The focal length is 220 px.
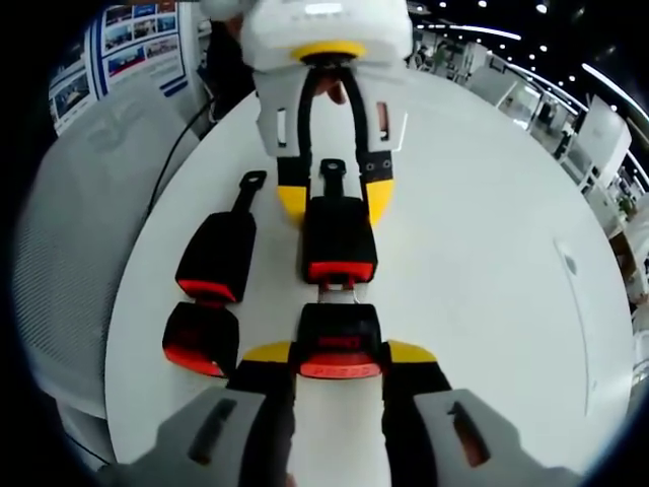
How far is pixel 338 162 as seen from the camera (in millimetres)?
235

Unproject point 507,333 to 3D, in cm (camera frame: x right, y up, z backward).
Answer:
(16.0, -7.6, -13.5)

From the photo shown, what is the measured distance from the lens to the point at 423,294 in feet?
0.517

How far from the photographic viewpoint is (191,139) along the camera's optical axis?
280 millimetres

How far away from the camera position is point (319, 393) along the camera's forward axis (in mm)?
118

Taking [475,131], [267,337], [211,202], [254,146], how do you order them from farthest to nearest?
[475,131] > [254,146] > [211,202] > [267,337]

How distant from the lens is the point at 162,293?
0.147 metres

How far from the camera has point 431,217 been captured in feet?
0.668

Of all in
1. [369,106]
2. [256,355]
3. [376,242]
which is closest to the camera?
[256,355]

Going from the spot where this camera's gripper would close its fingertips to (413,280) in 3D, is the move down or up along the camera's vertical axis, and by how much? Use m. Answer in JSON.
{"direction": "up", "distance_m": 0.037}

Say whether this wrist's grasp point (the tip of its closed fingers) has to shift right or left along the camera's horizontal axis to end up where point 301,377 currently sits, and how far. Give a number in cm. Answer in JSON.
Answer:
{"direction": "left", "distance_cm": 2.3}

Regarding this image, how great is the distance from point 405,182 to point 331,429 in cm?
25.0

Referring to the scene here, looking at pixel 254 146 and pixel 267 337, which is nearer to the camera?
pixel 267 337

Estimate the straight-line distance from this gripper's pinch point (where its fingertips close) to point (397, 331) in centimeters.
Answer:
4.6

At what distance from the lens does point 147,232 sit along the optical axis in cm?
18.3

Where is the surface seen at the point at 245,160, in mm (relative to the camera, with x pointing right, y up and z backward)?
(-112, 116, -249)

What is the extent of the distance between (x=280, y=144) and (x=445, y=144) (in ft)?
1.027

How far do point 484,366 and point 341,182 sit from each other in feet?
0.720

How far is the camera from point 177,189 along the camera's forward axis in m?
0.221

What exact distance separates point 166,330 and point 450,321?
0.208 meters

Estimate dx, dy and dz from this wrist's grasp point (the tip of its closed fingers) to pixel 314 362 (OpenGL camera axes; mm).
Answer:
(-13, -1, 18)

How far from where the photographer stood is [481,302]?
0.153 meters

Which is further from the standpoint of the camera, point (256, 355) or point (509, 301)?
point (509, 301)

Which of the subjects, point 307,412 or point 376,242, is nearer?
point 307,412

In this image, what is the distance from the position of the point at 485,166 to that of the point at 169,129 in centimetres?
52.7

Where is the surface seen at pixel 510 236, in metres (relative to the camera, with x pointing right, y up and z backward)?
(0.221, 0.016, -0.196)
